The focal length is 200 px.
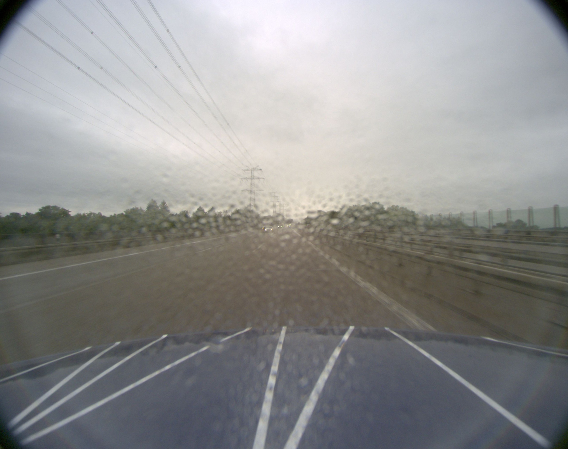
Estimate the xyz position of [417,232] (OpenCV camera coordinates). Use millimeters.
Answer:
(25582, 1043, 38621)

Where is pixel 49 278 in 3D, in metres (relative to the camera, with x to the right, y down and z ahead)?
(-8.78, 1.91, 7.43)

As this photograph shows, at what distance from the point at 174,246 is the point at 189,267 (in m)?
10.8

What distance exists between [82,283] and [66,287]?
0.42m

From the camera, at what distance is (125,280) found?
661cm

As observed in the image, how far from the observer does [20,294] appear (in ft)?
18.1

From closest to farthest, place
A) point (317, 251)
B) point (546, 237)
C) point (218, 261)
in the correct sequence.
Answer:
point (218, 261)
point (317, 251)
point (546, 237)

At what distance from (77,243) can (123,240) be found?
2.90 metres

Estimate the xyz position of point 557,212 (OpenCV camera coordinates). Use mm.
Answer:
(25810, -1331, 18927)

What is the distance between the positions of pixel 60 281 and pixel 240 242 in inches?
537

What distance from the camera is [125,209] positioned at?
55432 millimetres

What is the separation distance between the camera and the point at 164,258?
11.3 m

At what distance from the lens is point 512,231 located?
73.1 ft

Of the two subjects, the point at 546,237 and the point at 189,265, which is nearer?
the point at 189,265

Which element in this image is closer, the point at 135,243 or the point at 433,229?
the point at 135,243

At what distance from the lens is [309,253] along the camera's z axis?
37.1 ft

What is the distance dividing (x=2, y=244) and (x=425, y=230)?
151ft

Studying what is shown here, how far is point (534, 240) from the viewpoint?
2023 cm

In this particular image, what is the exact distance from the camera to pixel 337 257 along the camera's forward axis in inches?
385

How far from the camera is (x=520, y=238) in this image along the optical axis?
21.5 m

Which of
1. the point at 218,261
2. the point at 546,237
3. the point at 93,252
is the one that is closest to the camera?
the point at 218,261

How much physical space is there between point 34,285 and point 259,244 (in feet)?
41.3

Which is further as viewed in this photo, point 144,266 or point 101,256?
point 101,256
